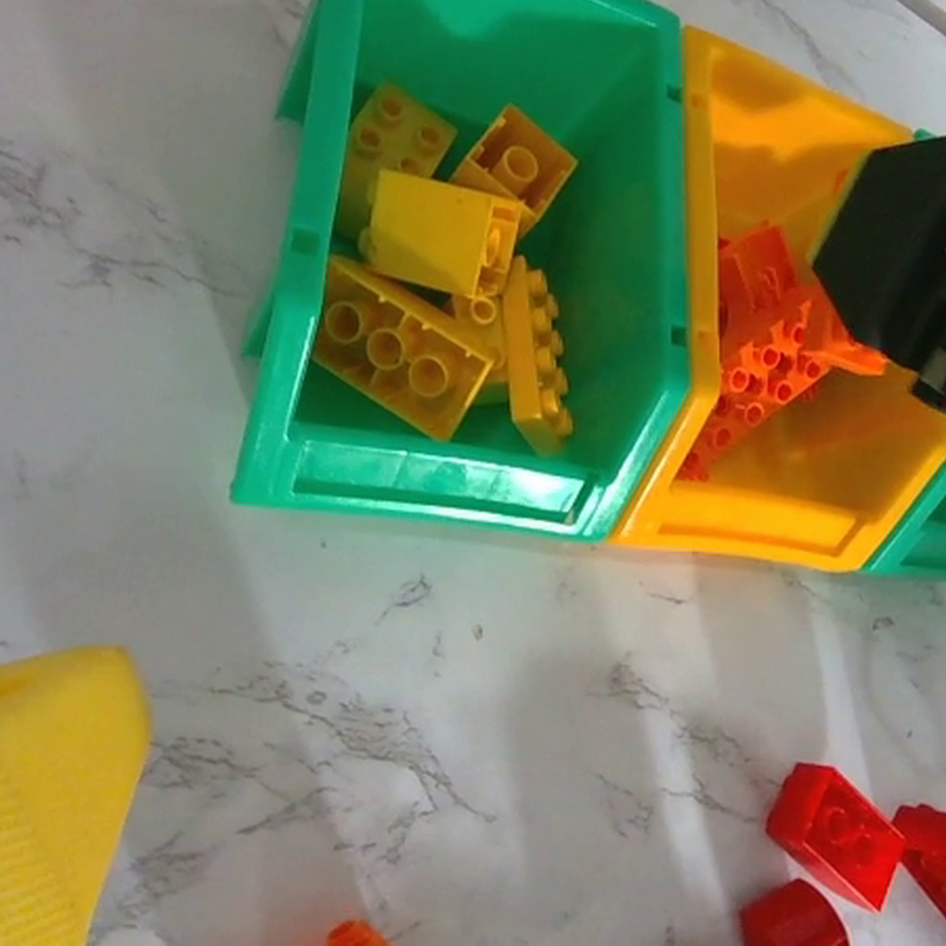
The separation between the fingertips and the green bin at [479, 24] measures 250 mm.
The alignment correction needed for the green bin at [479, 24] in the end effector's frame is 29 mm left and 59 mm up.
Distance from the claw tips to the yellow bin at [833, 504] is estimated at 267 mm.
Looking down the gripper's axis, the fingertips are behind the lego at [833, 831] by 128 mm.
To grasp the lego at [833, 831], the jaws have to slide right.
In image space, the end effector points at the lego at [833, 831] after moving down.
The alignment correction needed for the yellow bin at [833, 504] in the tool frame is 112 mm right and 116 mm down.
